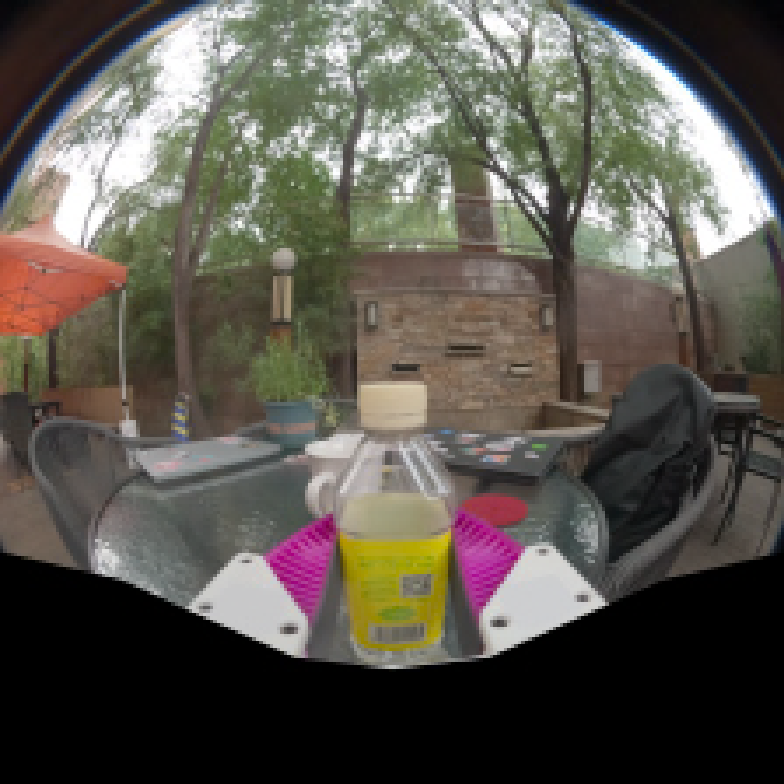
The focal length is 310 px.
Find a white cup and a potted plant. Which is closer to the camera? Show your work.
White cup: pixel (327, 460), depth ≈ 31.2 cm
Potted plant: pixel (288, 379), depth ≈ 70.6 cm
Depths: 31.2 < 70.6
Answer: white cup
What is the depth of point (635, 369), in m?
3.52
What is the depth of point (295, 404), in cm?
68.6
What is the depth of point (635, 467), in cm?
40.6
